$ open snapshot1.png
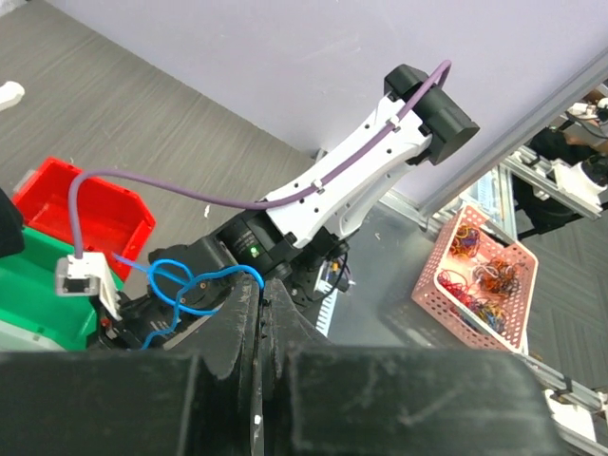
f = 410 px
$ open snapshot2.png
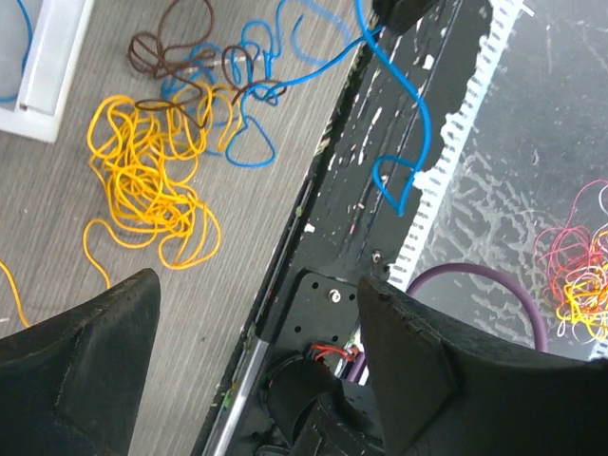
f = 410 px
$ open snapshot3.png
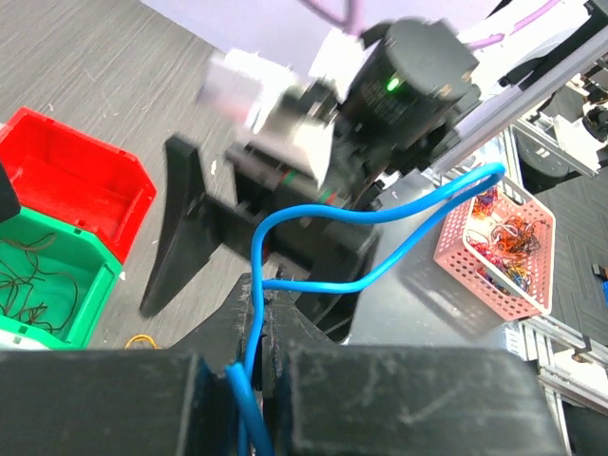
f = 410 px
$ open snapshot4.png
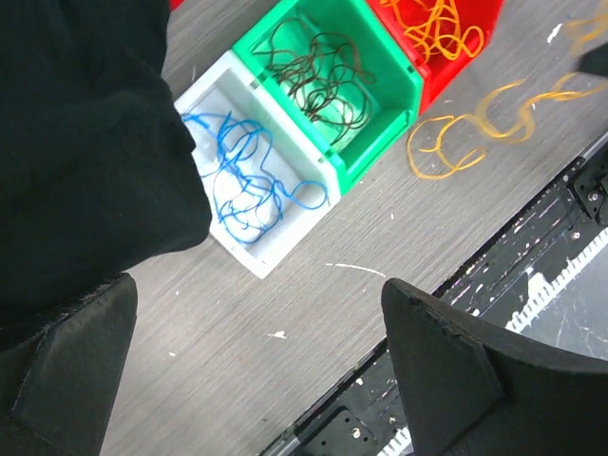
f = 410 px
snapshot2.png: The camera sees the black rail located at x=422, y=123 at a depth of 14.7 inches.
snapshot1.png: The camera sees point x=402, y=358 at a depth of 1.4 inches.
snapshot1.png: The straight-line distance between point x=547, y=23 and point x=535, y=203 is 34.1 inches.
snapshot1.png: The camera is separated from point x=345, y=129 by 36.7 inches.
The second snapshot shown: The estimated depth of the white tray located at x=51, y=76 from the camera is 8.3 inches.
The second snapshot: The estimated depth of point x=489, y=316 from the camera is 18.1 inches.
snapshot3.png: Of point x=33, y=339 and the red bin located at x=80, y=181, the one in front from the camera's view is point x=33, y=339.
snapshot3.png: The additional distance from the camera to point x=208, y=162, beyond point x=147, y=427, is 24.3 inches.
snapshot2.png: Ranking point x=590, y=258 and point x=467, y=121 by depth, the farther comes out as point x=590, y=258.
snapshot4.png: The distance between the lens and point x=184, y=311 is 17.0 inches.
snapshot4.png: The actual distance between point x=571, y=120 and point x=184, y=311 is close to 21.4 inches.
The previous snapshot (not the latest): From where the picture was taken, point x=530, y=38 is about 14.5 inches away.
